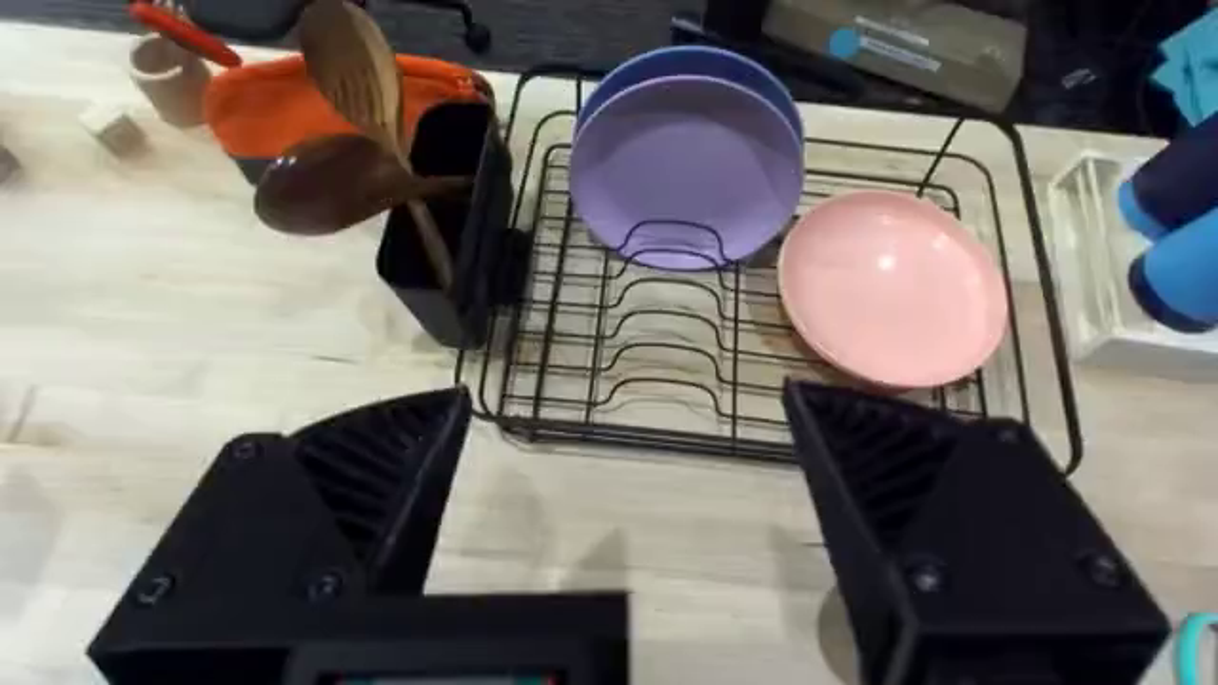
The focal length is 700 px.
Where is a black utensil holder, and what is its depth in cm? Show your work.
Position in the image: (459, 149)
Edges: (430, 333), (494, 116)
Apparent span = sqrt((494 - 430)^2 + (333 - 116)^2) = 226 px
Actual span: about 16.0 cm
Depth = focal length * actual span / apparent span = 700 * 16.0 / 226 = 49.6 cm
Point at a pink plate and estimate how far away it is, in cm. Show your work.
Position in the image: (889, 278)
Edges: (811, 210), (971, 370)
Apparent span = sqrt((971 - 811)^2 + (370 - 210)^2) = 226 px
Actual span: about 17.2 cm
Depth = focal length * actual span / apparent span = 700 * 17.2 / 226 = 53.3 cm
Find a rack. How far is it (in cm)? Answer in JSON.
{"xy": [636, 358], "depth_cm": 55.5}
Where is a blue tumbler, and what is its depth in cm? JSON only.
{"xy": [1173, 273], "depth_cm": 51.1}
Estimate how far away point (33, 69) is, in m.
0.66
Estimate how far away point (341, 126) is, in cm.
57.9
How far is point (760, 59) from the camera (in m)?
1.88
